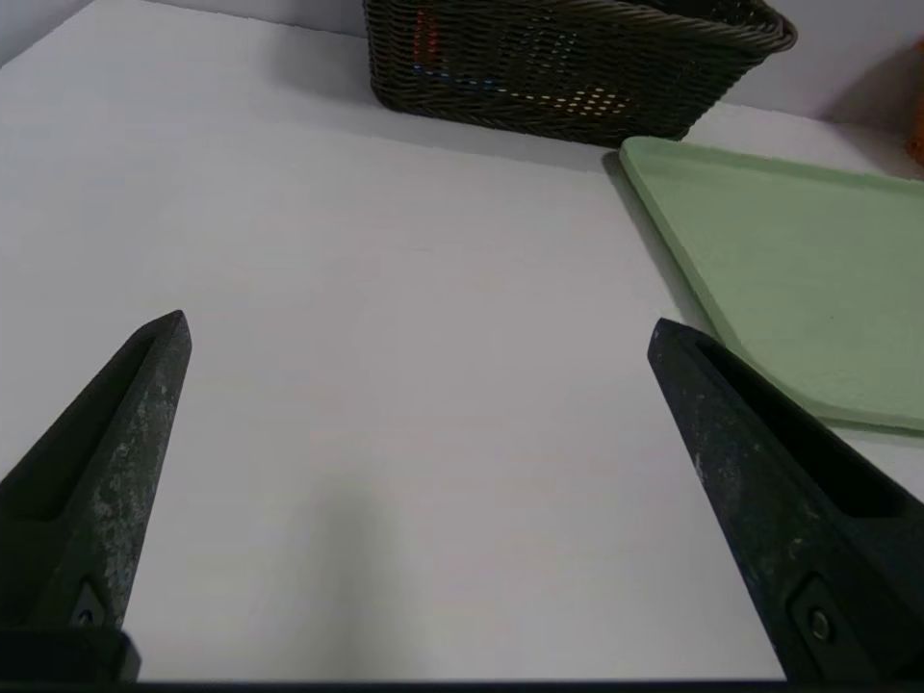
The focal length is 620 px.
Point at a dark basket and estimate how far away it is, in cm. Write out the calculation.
Location: (587, 70)
Edges: (371, 73), (744, 73)
Size in the image = 744 - 371 = 373 px
Physical size ≈ 24.8 cm
Distance = focal length * physical size / size in the image = 620 * 24.8 / 373 = 41.2 cm
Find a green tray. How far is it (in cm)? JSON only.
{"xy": [831, 258], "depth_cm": 38.1}
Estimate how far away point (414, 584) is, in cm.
18.7
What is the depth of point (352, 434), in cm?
22.5
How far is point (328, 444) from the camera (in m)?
0.22
